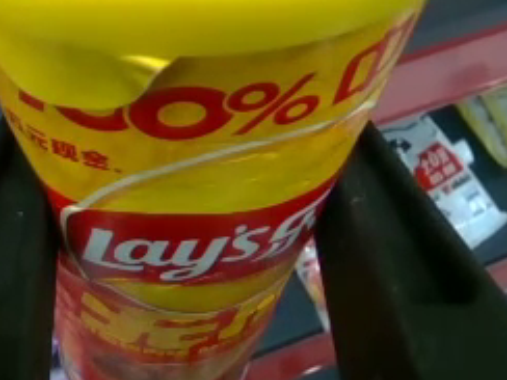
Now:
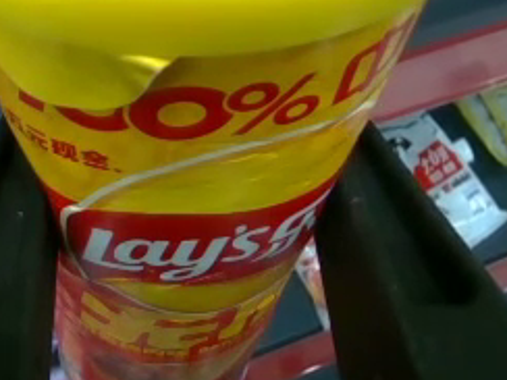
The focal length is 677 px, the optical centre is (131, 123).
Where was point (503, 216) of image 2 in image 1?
[503, 218]
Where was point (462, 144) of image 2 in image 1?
[462, 145]
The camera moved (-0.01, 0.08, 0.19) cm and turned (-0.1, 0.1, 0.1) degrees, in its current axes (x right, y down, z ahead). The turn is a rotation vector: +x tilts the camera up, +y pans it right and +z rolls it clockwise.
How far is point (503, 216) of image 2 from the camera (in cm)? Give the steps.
Match in image 1: (503, 218)
Lens distortion: small
Without the rotation = (503, 218) rotated by (0.1, -0.1, -0.1) degrees = (502, 216)
Parallax in x = 502 - 503 = -1 px, too small to triangulate
Depth: about 77.2 cm
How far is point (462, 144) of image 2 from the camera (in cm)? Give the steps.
Match in image 1: (462, 145)
Lens distortion: small
Without the rotation = (462, 145) rotated by (0.1, -0.1, -0.1) degrees = (461, 143)
Parallax in x = 461 - 462 = -1 px, too small to triangulate
Depth: about 79.8 cm
